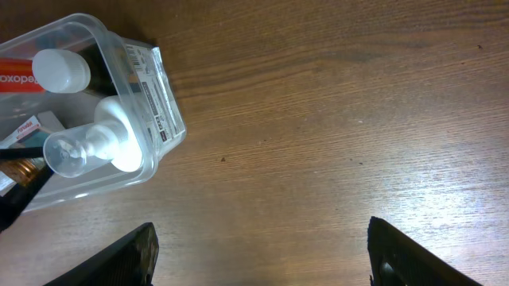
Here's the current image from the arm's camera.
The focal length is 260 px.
Q: How far away along the pointing direction is the white cap at (60, 70) from the gripper fingertips?
A: Approx. 11 centimetres.
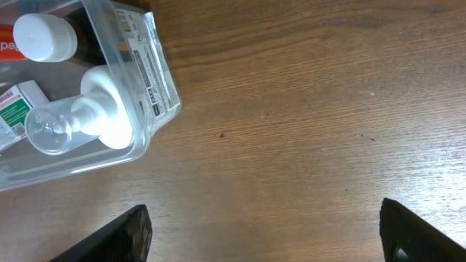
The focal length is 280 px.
Q: How far away along the pointing direction is the white cap at (44, 36) from the gripper fingertips?
A: Approx. 11 centimetres.
